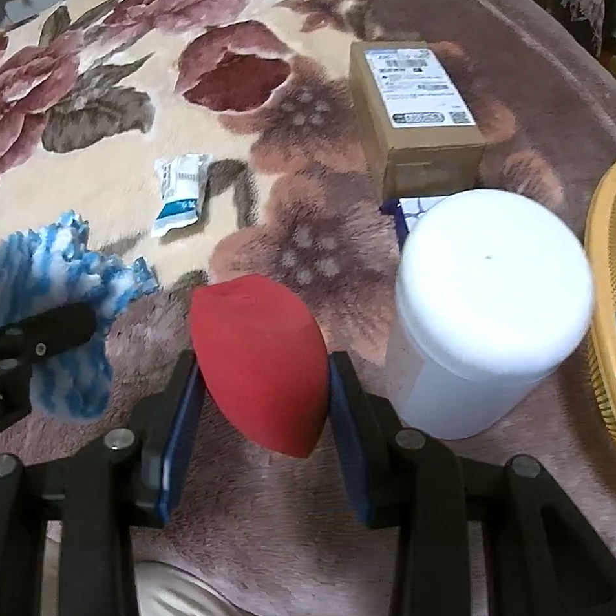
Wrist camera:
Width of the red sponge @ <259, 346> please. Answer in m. 0.033 m wide.
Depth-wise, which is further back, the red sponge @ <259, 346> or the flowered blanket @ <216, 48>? The more distant is the flowered blanket.
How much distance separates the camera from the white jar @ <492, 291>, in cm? Around 14.5 cm.
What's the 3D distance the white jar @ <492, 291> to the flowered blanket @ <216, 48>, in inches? ~21.1 in
